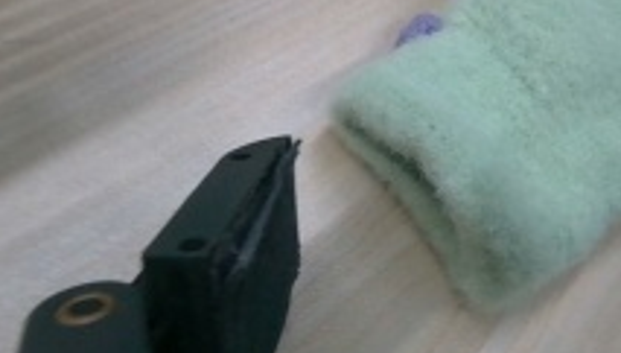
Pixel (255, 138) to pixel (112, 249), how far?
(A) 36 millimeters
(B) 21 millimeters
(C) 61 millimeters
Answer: (A) 36 millimeters
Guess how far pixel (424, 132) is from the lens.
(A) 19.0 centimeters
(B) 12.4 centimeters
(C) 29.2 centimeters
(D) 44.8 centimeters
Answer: (B) 12.4 centimeters
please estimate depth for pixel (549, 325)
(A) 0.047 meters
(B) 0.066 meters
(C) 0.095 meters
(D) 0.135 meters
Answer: (D) 0.135 meters
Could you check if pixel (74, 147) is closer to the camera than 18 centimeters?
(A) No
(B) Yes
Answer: (B) Yes
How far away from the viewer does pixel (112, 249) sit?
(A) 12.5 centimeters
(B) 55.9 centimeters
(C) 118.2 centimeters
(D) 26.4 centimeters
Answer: (A) 12.5 centimeters
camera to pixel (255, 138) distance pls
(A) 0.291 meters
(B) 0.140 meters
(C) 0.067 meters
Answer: (B) 0.140 meters
